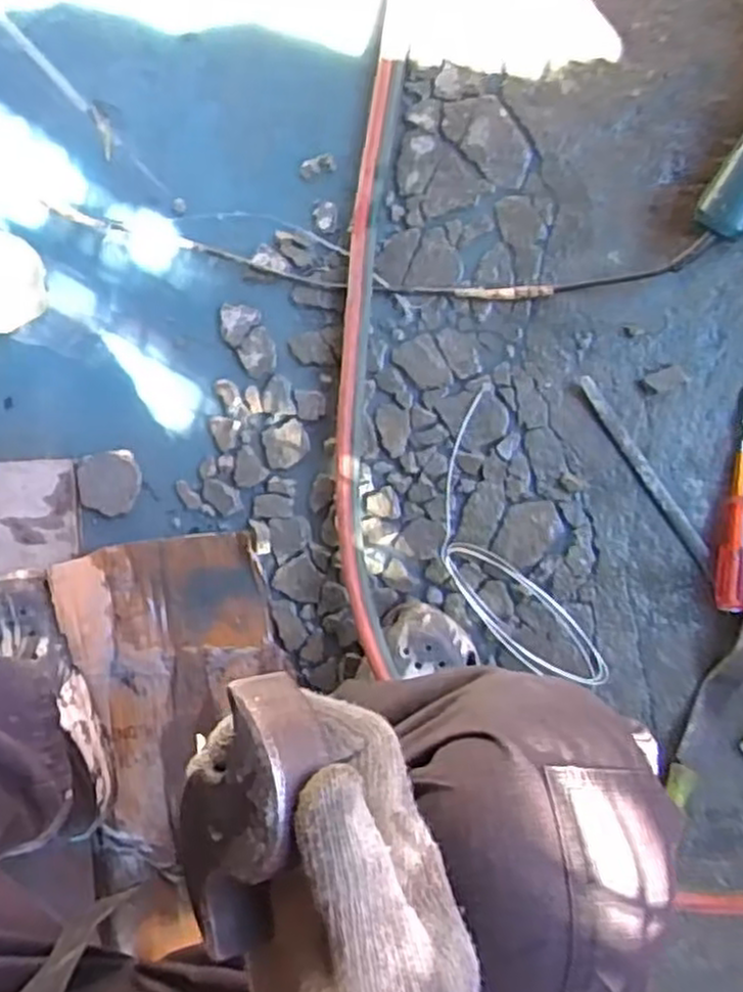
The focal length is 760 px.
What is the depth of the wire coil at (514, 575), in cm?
69.1
